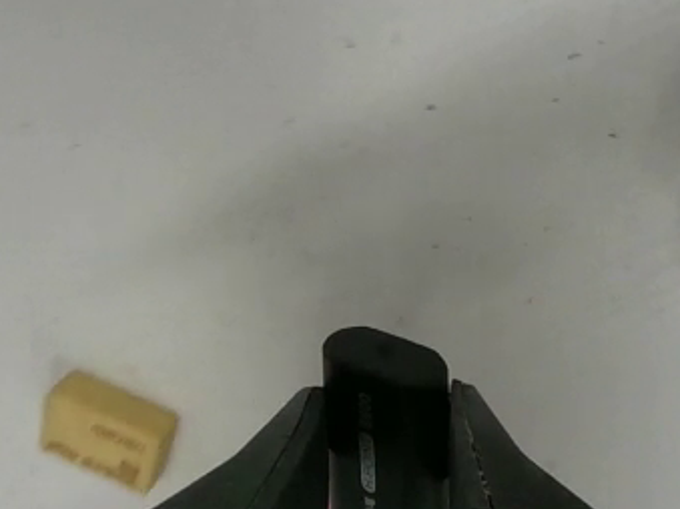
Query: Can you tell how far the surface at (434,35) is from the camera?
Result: 162 millimeters.
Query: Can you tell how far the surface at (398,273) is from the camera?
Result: 185 millimeters.
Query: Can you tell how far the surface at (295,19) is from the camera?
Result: 168 millimeters.
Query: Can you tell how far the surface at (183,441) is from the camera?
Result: 223 millimeters.
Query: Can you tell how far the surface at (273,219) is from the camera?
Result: 188 millimeters.
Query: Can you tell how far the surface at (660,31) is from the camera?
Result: 149 millimeters.
